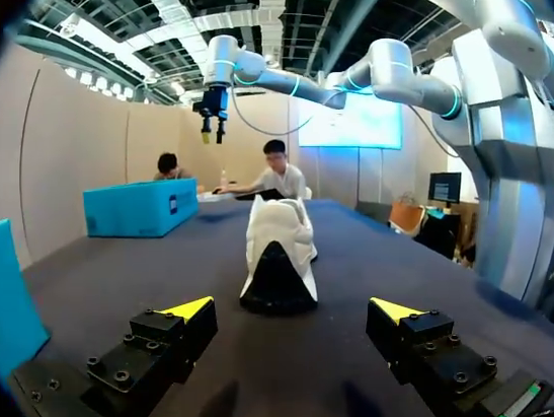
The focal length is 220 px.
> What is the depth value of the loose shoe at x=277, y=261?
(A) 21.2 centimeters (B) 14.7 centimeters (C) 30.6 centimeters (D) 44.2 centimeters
A
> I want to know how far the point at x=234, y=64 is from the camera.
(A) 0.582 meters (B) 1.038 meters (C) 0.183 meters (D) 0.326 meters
A
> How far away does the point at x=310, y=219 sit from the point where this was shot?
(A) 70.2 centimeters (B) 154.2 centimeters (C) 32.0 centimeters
A
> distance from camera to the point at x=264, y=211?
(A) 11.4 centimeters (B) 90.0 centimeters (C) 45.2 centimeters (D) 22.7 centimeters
D
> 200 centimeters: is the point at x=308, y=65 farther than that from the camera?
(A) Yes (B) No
A
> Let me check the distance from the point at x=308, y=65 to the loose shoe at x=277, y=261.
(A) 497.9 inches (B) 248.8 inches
B
